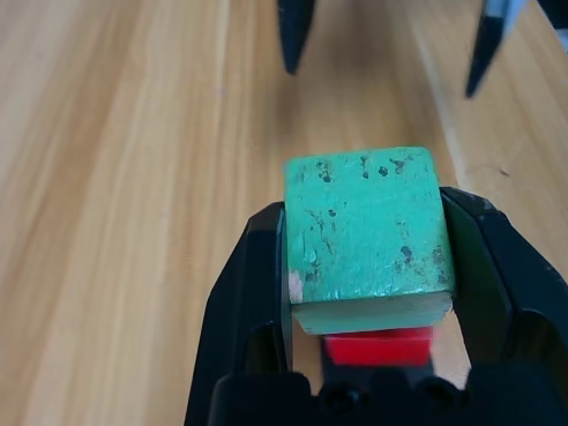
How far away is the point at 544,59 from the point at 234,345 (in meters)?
0.294

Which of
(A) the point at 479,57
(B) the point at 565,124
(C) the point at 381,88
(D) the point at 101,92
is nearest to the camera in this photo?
(A) the point at 479,57

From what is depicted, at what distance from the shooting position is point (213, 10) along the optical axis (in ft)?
1.200

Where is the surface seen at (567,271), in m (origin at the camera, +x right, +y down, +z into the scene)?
(0.133, 0.028, 0.208)

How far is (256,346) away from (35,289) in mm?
212

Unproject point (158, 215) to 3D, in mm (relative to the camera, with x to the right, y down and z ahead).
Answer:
(-72, 1, 265)

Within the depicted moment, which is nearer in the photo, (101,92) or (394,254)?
(394,254)

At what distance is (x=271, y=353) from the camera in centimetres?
8.7

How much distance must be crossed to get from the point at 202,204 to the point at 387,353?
13.4 cm

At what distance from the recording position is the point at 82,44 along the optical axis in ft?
1.206

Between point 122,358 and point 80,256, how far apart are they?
6.8cm

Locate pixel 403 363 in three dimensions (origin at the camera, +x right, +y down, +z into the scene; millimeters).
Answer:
(51, 64, 194)

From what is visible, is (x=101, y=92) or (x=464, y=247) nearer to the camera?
(x=464, y=247)

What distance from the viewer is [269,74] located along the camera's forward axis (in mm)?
314

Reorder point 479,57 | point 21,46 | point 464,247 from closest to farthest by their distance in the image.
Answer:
1. point 464,247
2. point 479,57
3. point 21,46

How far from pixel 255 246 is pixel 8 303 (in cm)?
20.5

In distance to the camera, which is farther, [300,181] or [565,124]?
[565,124]

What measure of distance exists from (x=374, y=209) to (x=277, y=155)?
0.163 m

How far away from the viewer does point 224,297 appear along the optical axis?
9.3cm

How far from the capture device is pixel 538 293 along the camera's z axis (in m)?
0.081

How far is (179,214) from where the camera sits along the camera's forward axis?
0.863 ft

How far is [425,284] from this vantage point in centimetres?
10.7

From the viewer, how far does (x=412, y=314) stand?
0.125 meters
